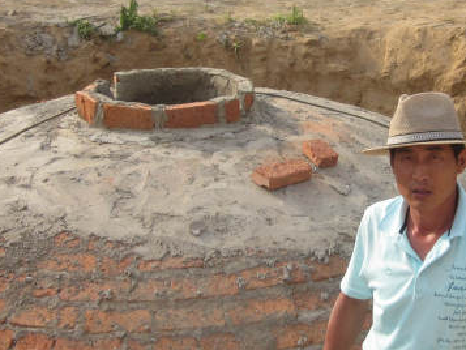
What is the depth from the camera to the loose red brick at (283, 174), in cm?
374.4
